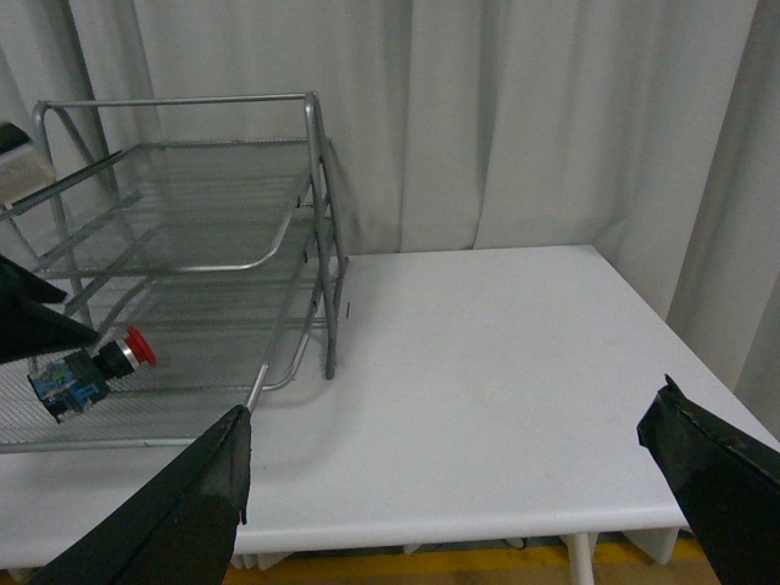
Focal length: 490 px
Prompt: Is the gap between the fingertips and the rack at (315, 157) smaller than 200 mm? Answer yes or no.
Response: No.

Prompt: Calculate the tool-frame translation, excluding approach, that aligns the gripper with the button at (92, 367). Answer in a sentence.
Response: It's 226 mm left and 149 mm down in the gripper's frame.

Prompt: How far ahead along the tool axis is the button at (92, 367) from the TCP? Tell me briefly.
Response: 202 mm ahead.

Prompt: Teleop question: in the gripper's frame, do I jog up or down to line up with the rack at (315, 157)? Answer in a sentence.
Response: In the tool frame, the vertical direction toward the rack at (315, 157) is down.

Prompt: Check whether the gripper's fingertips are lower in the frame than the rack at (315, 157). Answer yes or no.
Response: Yes.

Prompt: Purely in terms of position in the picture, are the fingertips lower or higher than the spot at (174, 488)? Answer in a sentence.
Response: The fingertips are higher in the picture.

